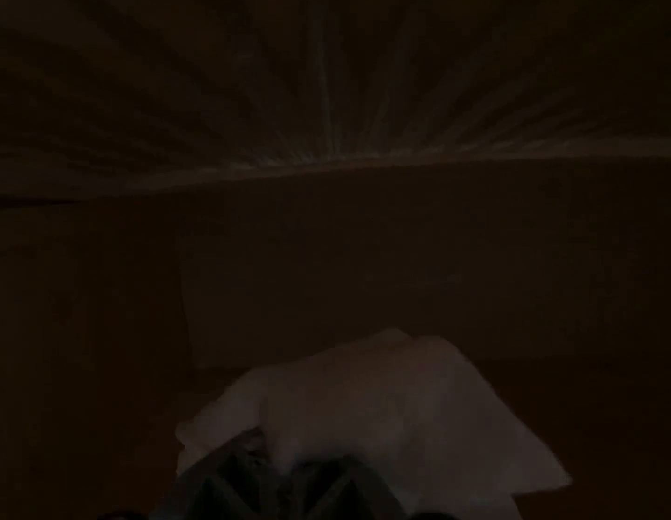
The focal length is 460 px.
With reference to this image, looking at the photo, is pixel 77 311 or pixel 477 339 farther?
pixel 477 339

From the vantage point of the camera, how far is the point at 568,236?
320 millimetres

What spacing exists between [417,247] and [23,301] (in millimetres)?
242

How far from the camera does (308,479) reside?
0.10 meters

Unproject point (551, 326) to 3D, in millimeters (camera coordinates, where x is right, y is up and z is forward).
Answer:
(156, -46, 327)

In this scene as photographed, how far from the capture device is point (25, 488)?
148 millimetres

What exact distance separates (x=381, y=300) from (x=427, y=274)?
36mm

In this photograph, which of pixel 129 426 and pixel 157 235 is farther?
pixel 157 235

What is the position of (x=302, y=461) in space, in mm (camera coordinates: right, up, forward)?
(-7, -48, 105)

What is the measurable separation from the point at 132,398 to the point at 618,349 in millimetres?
338

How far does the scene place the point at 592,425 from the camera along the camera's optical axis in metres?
0.23

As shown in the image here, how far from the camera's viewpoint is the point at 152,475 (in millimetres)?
205

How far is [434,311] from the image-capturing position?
326 millimetres

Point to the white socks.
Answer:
[380,417]

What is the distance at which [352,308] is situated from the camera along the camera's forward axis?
1.071 ft

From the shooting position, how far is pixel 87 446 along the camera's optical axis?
0.19 meters

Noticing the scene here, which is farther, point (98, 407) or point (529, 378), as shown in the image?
point (529, 378)

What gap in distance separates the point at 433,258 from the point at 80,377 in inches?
9.20
